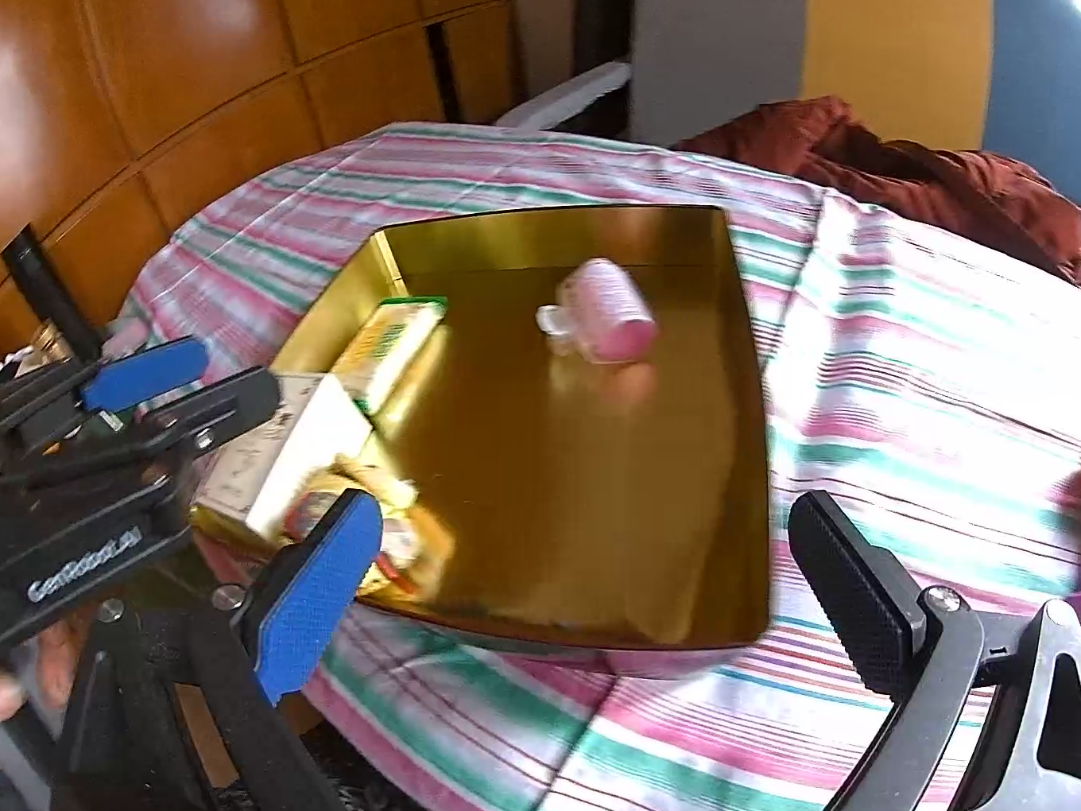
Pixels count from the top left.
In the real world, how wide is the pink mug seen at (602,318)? It measures about 6.5 cm.
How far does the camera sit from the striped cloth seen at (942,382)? It's 25.8 cm away.
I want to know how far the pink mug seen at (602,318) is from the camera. The camera is 28.5 cm from the pink mug seen at (602,318).
